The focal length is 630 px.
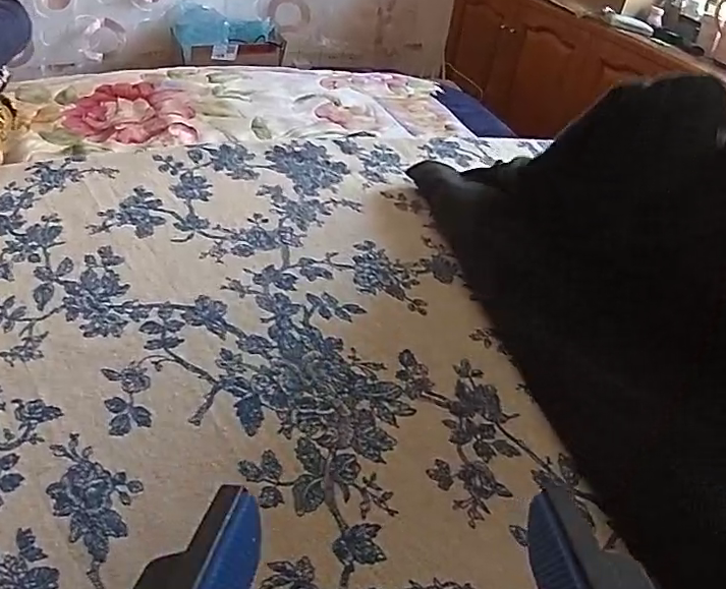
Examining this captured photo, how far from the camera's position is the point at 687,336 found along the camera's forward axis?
0.26 meters

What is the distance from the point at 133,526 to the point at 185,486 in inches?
0.89

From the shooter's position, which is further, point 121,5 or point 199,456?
point 121,5

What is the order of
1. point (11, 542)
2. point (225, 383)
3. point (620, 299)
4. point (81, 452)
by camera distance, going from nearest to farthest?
1. point (11, 542)
2. point (81, 452)
3. point (225, 383)
4. point (620, 299)

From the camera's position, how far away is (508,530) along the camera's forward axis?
192mm

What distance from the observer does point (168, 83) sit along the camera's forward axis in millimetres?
1243

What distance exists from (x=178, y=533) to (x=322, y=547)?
44 mm

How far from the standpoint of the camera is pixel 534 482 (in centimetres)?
21.0

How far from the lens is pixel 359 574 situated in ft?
0.57

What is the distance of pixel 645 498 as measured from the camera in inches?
7.74

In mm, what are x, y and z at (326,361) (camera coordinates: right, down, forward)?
(-15, 26, 247)

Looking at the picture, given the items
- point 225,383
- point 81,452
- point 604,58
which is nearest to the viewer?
point 81,452

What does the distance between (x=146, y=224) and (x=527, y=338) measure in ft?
0.65

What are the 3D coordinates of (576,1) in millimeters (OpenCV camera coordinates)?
(628, -898, 1671)

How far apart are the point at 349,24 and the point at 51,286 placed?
2048mm

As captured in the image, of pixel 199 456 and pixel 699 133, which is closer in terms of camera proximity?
pixel 199 456

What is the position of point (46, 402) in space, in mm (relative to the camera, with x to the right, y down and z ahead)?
(-117, 38, 208)

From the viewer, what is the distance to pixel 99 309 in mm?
255

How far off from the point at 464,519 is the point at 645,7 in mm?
1884

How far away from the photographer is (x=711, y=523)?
0.598 ft

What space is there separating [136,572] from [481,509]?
0.369 ft

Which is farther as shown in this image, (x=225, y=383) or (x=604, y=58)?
(x=604, y=58)

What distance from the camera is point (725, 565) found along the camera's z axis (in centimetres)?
16.9
